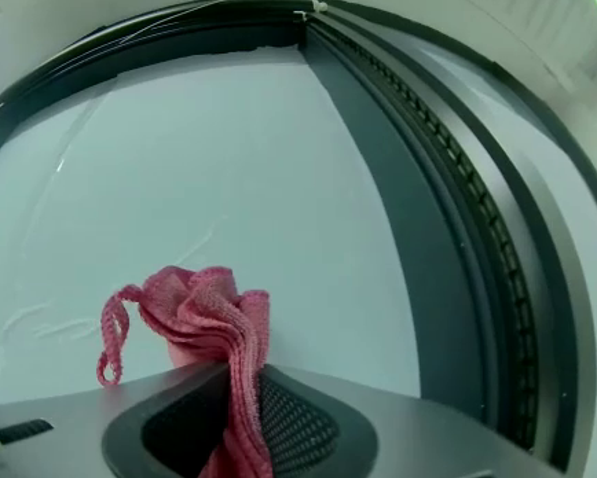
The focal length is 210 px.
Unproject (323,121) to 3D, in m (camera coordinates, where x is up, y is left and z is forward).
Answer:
(0.145, -0.036, 0.248)

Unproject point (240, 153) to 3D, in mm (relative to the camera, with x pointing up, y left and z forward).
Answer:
(90, 57, 201)

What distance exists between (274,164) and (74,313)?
228mm

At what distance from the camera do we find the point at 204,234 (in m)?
0.153

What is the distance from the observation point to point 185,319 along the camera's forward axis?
9.4 cm

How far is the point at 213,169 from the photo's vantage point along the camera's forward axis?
0.187 metres

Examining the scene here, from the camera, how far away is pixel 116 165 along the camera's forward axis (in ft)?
0.575

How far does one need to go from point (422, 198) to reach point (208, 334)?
171 millimetres

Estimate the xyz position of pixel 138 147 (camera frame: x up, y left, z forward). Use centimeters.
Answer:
(11.6, 18.3, 19.1)

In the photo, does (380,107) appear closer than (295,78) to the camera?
Yes

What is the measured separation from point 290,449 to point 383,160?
8.73 inches

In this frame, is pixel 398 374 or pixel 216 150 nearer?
pixel 398 374

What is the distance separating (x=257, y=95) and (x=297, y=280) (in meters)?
0.266

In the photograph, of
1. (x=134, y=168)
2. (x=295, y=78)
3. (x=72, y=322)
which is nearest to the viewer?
(x=72, y=322)

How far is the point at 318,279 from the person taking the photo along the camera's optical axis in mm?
152

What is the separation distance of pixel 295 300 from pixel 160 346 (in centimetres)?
10.1

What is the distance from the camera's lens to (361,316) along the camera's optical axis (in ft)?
0.474

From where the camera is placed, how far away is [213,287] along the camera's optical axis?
0.105 meters

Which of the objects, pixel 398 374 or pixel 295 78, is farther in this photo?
pixel 295 78

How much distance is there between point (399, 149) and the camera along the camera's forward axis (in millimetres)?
170

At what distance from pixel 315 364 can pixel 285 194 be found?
0.138m

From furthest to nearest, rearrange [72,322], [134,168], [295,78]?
[295,78] → [134,168] → [72,322]

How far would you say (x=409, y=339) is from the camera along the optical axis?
0.465ft
